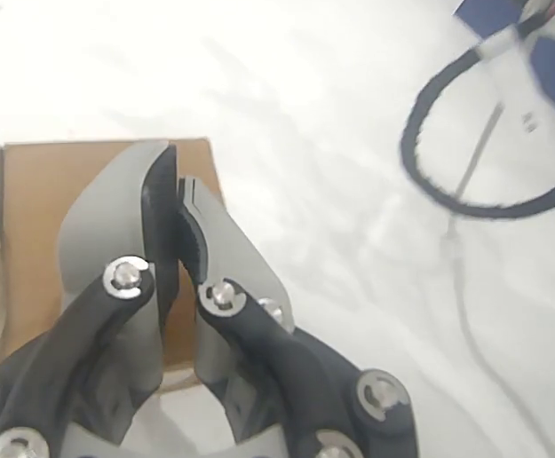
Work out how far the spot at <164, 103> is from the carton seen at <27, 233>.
~7.1 in
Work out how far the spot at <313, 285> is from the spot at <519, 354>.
~5.1 in
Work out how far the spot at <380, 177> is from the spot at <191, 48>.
~6.8 in
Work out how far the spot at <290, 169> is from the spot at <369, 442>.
~9.1 in
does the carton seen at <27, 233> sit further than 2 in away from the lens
yep
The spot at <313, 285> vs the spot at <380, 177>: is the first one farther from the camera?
nope
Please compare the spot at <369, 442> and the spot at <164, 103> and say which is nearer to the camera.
the spot at <369, 442>
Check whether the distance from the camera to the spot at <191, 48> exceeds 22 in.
nope
